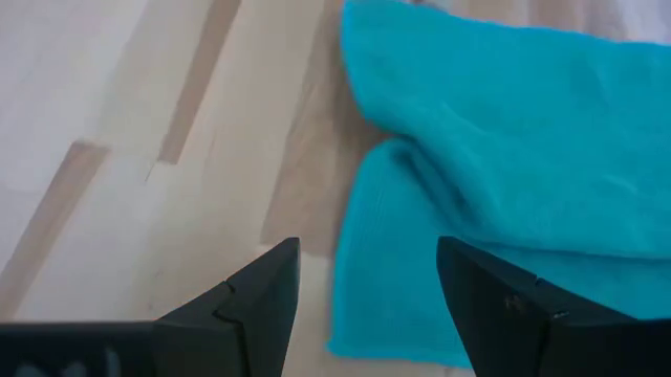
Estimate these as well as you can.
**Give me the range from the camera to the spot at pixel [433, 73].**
Around 19.2 cm.

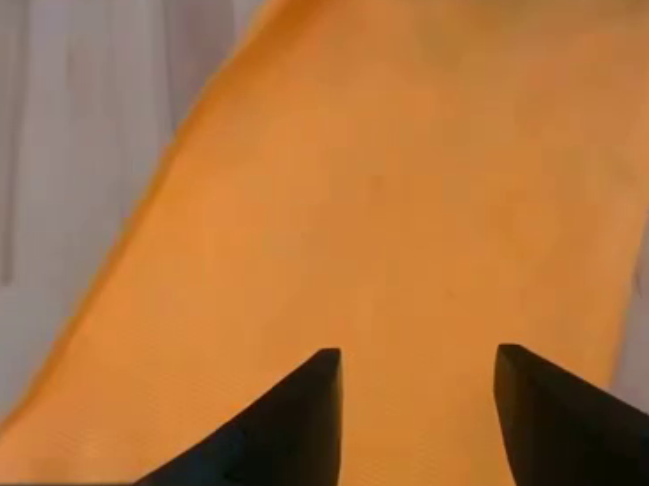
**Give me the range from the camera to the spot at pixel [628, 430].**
Around 6.6 cm.

